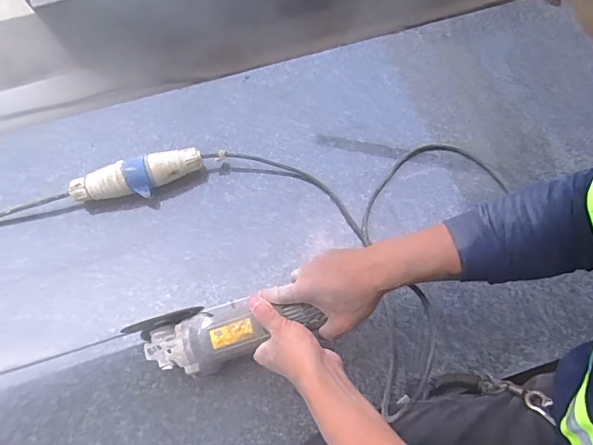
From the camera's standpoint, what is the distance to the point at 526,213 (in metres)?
0.413

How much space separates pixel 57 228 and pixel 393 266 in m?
0.534

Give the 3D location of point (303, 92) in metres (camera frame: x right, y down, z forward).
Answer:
(0.013, -0.228, 0.768)

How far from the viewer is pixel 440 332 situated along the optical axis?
61.2 centimetres

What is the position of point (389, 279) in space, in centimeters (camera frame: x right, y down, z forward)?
(9.5, 5.8, 44.4)

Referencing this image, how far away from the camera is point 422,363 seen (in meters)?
0.596

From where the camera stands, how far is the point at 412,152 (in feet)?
2.343

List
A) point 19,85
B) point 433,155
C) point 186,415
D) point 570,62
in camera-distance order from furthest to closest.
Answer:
point 19,85
point 570,62
point 433,155
point 186,415

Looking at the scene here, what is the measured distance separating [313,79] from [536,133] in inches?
15.41

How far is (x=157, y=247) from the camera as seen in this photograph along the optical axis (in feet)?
2.167

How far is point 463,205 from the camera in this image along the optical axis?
0.681m

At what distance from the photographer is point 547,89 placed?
0.769m

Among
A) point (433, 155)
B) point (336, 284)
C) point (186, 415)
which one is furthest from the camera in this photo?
point (433, 155)

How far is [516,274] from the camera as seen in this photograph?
440mm

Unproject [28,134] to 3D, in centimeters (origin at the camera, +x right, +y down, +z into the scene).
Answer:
(-46.0, -15.0, 74.2)

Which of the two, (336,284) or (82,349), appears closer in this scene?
(336,284)

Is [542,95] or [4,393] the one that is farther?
[542,95]

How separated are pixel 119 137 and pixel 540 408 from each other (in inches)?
27.94

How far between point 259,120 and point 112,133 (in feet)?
0.819

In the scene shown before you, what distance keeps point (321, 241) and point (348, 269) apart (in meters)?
0.203

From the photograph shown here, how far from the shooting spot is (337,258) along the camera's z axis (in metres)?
0.476

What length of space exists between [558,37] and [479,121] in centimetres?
25.7
